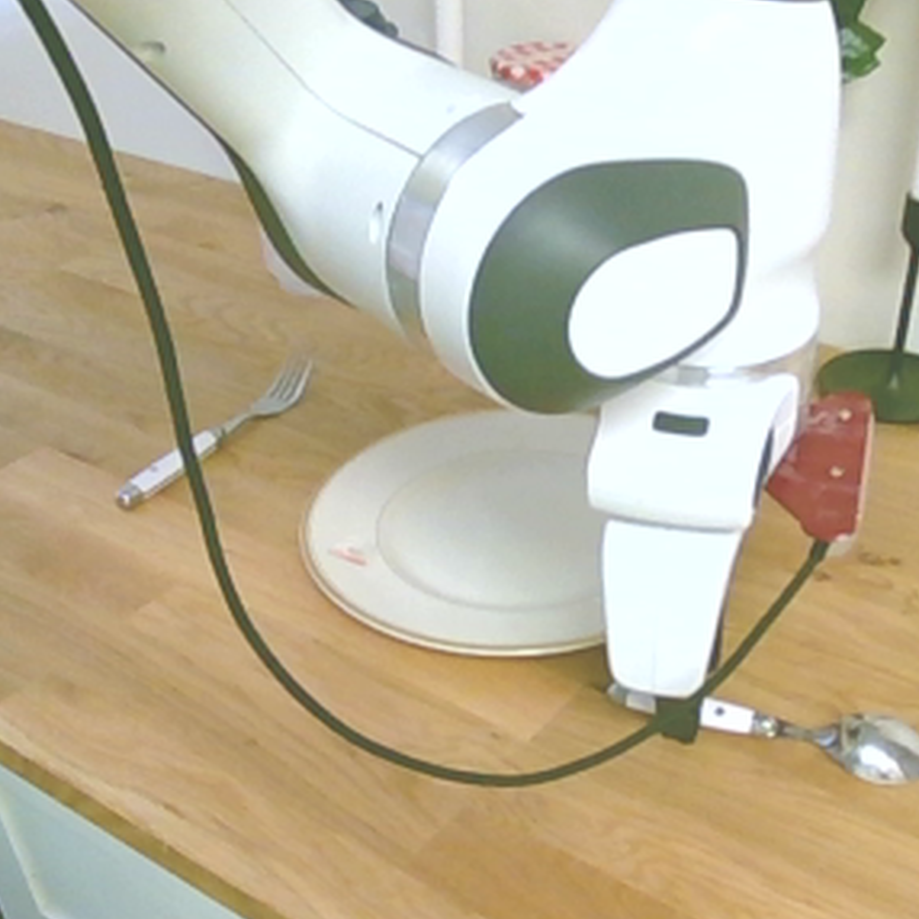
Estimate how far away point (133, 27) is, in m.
0.380
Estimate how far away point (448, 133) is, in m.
0.405
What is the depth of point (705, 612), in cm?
47.7
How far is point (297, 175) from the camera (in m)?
0.441
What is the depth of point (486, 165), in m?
0.387
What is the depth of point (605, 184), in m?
0.380
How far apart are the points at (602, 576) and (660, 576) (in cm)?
2.3
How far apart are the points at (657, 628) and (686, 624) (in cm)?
1.2
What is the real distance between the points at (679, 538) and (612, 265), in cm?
12.3
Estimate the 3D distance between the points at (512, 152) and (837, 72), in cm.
12.3
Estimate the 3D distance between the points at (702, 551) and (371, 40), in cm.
21.6
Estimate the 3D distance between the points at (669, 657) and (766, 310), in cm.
13.6
